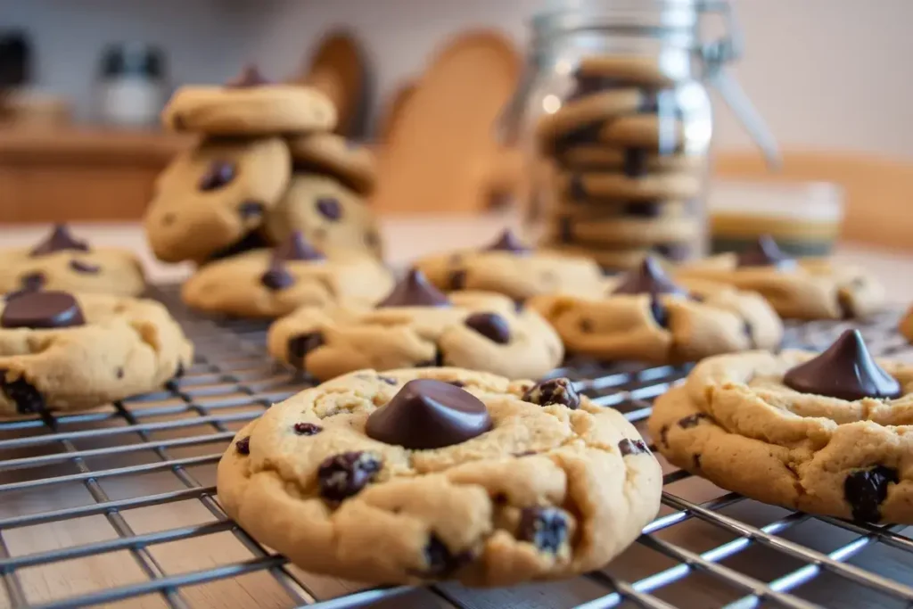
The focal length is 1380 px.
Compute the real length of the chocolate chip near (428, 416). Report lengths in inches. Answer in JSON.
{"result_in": 0.9}
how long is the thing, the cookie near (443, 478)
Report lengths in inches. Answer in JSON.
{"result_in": 3.1}
